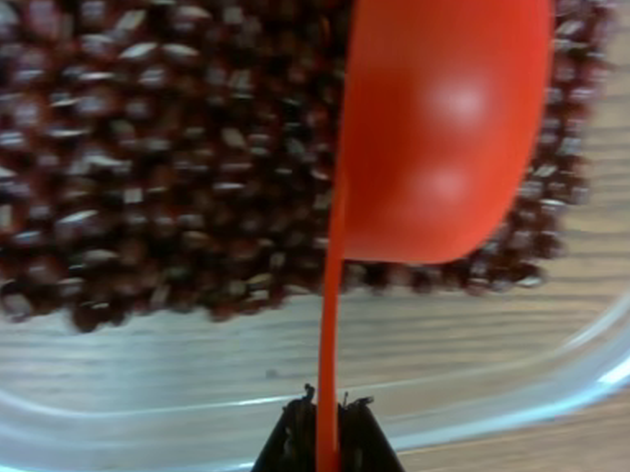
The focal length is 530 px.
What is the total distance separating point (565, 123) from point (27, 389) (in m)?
0.180

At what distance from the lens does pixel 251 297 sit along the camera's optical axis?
0.413 feet

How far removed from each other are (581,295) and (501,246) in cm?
9.1

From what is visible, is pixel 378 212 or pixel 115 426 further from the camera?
pixel 115 426

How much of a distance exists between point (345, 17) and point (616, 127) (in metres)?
0.112

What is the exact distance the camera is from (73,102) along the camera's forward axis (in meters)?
0.097

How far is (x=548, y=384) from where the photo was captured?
220 millimetres

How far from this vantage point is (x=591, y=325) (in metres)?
0.208

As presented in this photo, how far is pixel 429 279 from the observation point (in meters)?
0.134

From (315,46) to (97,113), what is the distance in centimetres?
4.3

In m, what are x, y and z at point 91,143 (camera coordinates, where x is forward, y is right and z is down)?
(0.101, -0.042, -0.017)

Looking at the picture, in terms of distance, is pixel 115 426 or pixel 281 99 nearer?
pixel 281 99

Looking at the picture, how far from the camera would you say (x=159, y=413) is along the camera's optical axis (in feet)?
0.629

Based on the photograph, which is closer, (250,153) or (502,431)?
(250,153)

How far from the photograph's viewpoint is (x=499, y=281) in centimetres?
13.3

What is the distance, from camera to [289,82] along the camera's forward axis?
0.106m

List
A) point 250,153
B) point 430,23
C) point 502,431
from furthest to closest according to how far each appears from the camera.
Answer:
1. point 502,431
2. point 250,153
3. point 430,23

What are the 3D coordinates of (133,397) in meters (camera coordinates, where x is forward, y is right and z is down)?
(0.187, -0.062, 0.056)

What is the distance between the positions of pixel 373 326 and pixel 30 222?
120 mm

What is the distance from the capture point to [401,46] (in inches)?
3.52

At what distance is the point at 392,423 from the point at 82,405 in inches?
4.56

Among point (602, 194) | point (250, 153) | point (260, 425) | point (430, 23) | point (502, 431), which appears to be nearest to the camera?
point (430, 23)

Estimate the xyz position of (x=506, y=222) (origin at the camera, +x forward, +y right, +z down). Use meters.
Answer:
(0.129, 0.047, -0.003)
